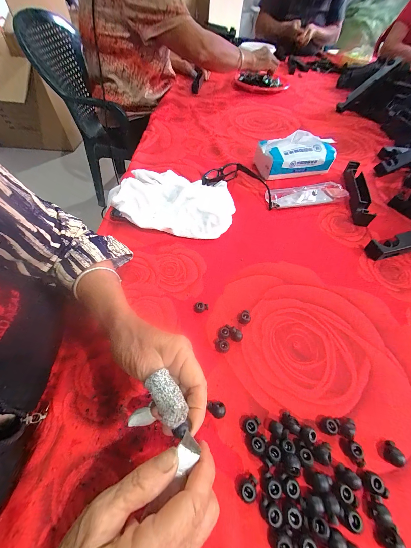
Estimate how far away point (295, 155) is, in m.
0.442
